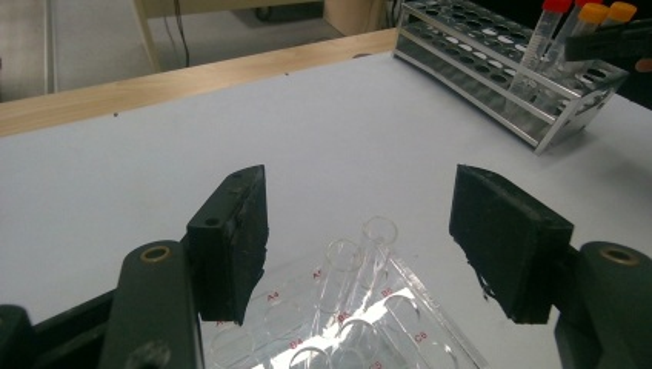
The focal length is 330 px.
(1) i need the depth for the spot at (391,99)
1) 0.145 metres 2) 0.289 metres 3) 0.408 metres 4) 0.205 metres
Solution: 3) 0.408 metres
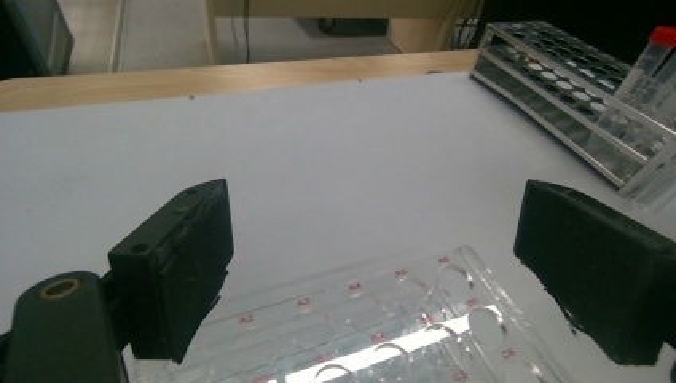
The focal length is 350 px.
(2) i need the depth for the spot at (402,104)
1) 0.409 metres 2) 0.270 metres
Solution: 1) 0.409 metres
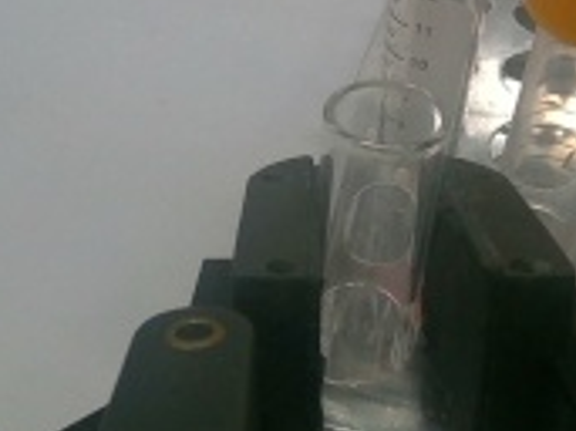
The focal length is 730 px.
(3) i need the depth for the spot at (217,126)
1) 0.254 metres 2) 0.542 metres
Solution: 1) 0.254 metres
